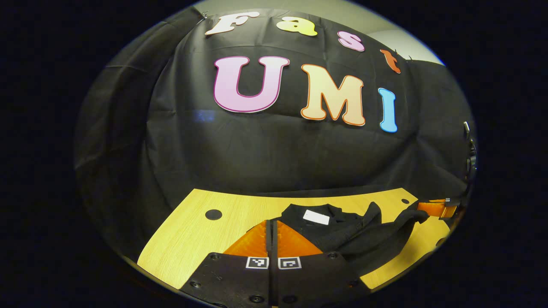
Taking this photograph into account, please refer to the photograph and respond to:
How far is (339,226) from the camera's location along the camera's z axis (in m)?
0.308

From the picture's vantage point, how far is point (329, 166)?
534mm

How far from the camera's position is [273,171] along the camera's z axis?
53.0cm

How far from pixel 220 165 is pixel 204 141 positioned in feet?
0.432

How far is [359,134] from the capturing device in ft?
1.701

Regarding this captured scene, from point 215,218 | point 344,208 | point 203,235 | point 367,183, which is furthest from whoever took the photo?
point 367,183

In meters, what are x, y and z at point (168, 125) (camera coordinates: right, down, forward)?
(-0.493, -0.161, 0.479)

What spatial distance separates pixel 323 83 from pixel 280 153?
39.0cm

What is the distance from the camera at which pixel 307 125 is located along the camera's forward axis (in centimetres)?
50.4

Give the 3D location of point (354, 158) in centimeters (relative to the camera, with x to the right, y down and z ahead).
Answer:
(36.3, 1.6, 53.6)

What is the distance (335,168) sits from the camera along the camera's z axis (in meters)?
0.539

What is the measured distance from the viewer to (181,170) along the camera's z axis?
521 mm

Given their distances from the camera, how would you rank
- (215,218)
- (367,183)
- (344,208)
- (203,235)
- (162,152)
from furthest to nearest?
1. (367,183)
2. (162,152)
3. (344,208)
4. (215,218)
5. (203,235)

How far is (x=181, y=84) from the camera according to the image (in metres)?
0.443

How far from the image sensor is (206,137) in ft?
1.630

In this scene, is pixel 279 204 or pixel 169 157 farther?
pixel 169 157

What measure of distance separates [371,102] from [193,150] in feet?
2.883

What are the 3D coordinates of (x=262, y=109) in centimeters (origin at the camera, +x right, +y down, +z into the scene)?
(-4.4, -20.0, 48.3)

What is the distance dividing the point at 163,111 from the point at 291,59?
2.146 ft

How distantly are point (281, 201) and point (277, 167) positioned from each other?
15.2 cm

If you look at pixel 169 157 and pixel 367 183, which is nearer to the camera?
pixel 169 157

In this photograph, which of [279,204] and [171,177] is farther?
[171,177]

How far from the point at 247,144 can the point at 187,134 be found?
0.901ft
